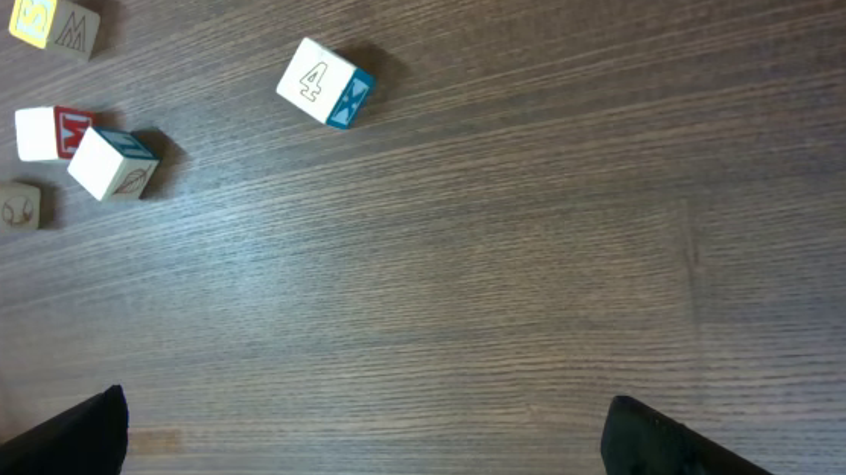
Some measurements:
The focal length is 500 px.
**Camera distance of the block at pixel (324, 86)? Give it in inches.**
9.0

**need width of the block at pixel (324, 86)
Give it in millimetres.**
39

